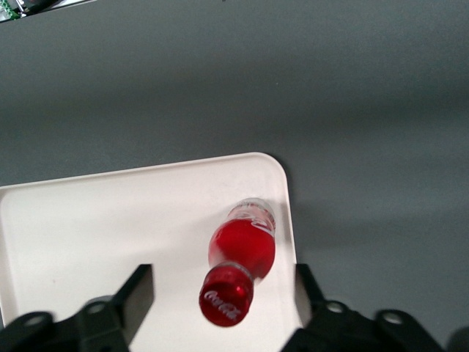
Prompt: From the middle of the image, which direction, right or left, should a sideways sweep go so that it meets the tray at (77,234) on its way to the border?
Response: left

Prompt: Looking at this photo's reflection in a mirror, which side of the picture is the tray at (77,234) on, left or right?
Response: right

